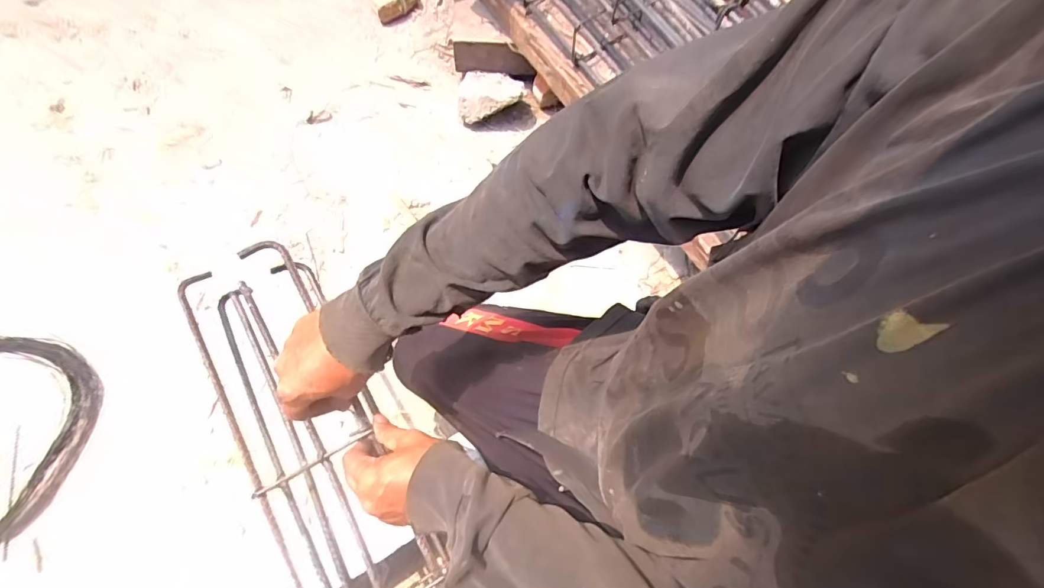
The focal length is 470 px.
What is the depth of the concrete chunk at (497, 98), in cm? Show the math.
Endpoints: (457, 90), (529, 90)
Real span: about 14.0 cm
Span in the image = 529 - 457 = 72 px
Distance from the camera = focal length * real span / span in the image = 470 * 14.0 / 72 = 91.4 cm
